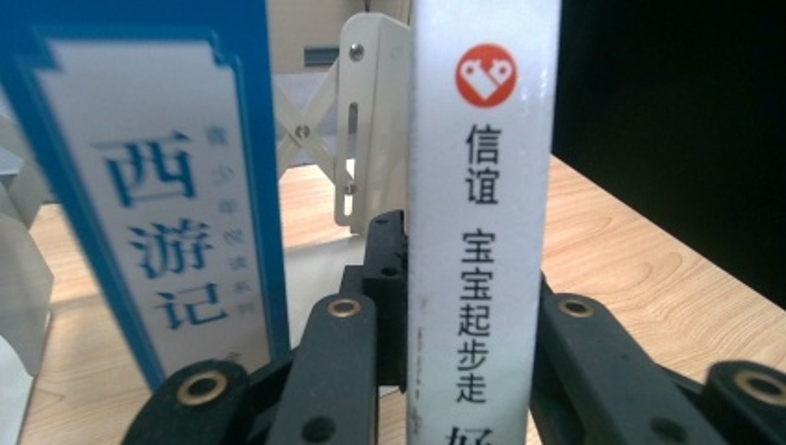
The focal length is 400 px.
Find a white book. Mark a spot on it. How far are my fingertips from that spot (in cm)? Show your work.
Where the fingertips would meet: at (427, 249), depth ≈ 11.4 cm
White book: at (484, 75), depth ≈ 5.6 cm
Ahead = object depth - fingertip depth = 5.6 - 11.4 = -5.8 cm
Right of the fingertips ≈ 0.3 cm
Down from the fingertips ≈ -2.8 cm
Distance = sqrt(ahead^2 + right^2 + down^2) = sqrt((-5.8)^2 + 0.3^2 + (-2.8)^2) = 6.4 cm
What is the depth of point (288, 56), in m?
1.367
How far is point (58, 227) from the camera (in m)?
0.304
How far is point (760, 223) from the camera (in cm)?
78.0
